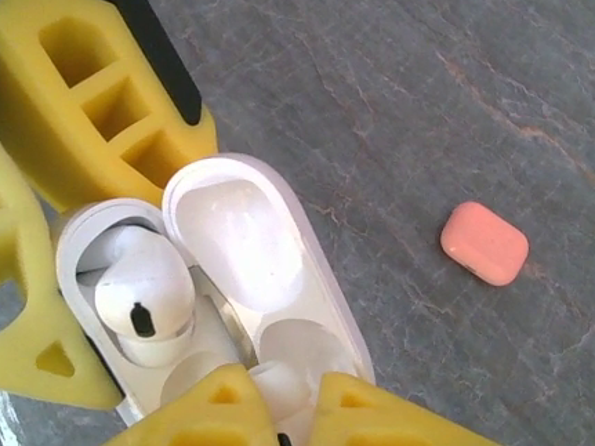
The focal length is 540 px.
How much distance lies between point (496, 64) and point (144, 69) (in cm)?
40.9

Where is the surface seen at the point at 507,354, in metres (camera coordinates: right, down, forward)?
(0.145, 0.090, 0.374)

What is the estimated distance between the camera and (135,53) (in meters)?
0.10

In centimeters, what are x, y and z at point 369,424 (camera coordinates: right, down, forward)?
(1.0, 2.7, 7.4)

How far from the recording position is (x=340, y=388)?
8.5 cm

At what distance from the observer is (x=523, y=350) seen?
1.237 feet

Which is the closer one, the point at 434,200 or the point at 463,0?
the point at 434,200

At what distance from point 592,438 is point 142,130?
0.39 m

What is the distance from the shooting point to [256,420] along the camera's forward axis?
7.5 cm

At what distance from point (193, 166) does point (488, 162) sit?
1.210 feet

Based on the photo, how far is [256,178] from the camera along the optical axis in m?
0.08

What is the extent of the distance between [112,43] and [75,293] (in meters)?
0.04

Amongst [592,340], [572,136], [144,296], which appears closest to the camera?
[144,296]

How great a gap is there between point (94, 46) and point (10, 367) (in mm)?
54

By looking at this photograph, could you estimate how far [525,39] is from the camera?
0.45 m

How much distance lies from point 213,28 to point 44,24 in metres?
0.34

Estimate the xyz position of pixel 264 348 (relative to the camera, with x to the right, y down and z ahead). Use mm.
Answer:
(-6, 22, 97)

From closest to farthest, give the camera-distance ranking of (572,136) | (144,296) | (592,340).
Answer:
(144,296)
(592,340)
(572,136)

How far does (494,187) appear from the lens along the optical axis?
40.9 centimetres

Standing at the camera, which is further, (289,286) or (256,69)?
(256,69)

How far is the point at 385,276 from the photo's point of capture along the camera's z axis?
0.38 m

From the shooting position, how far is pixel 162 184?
105mm

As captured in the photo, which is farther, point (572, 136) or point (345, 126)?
point (572, 136)
